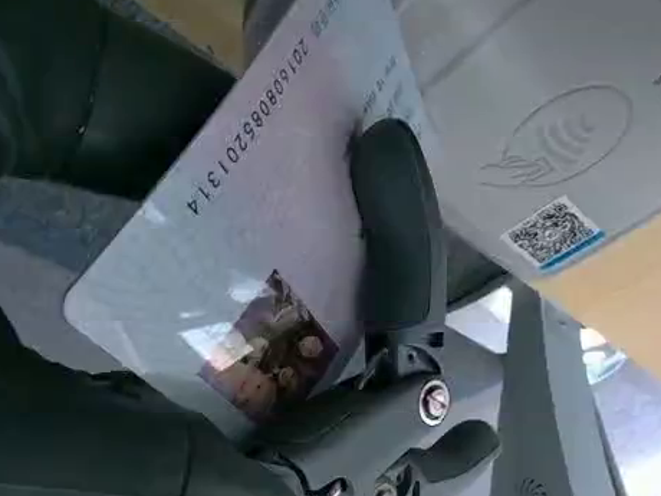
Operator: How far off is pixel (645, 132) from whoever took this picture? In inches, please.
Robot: Pixel (645, 132) sits about 5.8 inches away.
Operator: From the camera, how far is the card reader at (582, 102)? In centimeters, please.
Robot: About 13.9 centimeters from the camera.
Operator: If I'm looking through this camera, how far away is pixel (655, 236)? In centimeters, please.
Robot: It's 22.1 centimeters away.
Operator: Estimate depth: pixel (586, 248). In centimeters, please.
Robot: Its depth is about 17.9 centimeters.
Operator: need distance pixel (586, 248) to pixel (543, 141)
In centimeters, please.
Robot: Looks like 4.7 centimeters.
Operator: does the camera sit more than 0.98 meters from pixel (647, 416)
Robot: yes
